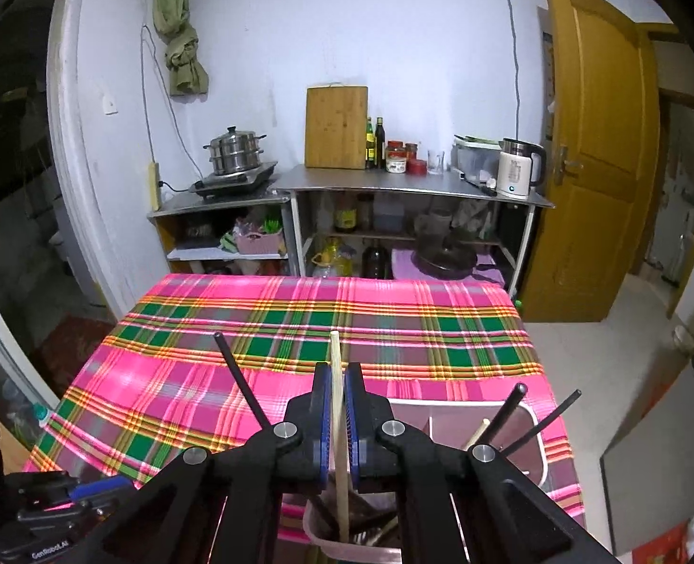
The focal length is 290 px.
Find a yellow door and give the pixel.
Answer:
(592, 147)

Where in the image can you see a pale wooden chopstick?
(336,360)

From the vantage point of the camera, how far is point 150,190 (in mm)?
1128

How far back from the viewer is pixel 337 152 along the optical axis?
1.372 meters

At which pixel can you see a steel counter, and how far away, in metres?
(407, 184), 1.125 metres

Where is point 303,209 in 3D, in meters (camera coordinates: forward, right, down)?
(1.276, -0.191, -0.326)

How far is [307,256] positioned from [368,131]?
0.702m

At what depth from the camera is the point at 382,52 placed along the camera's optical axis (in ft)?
3.691

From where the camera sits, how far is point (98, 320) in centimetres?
149.3

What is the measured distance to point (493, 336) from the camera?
414 millimetres

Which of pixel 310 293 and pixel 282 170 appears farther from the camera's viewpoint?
pixel 282 170

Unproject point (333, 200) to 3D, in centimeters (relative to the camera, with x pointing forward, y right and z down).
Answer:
(143.7, -6.7, -41.1)

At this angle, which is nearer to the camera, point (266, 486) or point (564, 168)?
point (266, 486)

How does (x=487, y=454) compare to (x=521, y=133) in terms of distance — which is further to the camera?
(x=521, y=133)

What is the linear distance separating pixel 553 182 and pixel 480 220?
1.467ft

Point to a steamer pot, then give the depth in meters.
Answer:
(234, 152), 1.161 meters

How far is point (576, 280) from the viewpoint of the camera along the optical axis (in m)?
1.255

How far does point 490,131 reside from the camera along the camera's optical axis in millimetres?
1262

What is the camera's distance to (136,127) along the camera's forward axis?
0.950 metres

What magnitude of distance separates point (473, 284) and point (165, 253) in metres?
1.432

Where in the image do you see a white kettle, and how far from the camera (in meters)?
[518,168], 0.944 meters

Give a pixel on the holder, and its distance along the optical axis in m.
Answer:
(462,423), 0.176 m

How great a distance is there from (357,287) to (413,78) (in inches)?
49.64
